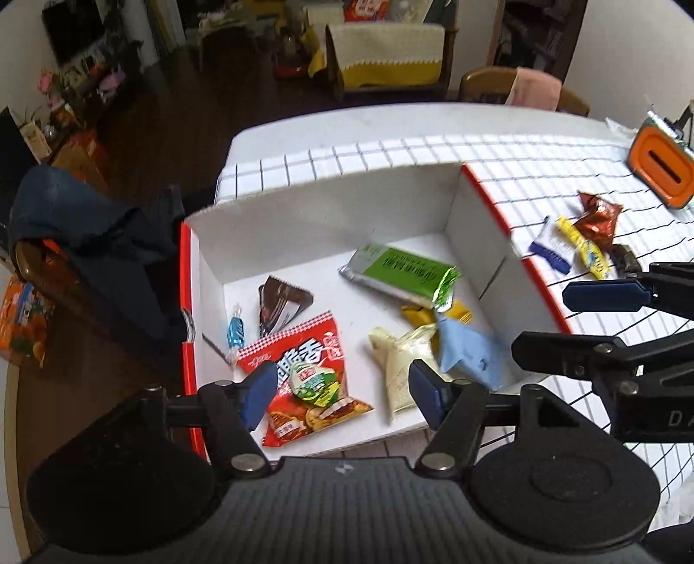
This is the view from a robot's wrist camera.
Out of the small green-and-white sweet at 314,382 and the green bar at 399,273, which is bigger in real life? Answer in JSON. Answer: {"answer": "green bar"}
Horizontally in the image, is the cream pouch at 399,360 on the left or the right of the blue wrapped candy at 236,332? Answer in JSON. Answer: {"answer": "right"}
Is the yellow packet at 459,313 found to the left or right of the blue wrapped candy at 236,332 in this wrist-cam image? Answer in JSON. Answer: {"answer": "right"}
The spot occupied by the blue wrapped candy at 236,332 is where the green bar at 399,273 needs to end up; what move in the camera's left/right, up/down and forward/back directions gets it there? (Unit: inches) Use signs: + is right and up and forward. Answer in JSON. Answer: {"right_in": -6.3, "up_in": -2.3, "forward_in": -0.1}
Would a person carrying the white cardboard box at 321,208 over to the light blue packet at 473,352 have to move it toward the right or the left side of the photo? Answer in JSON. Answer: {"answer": "right"}
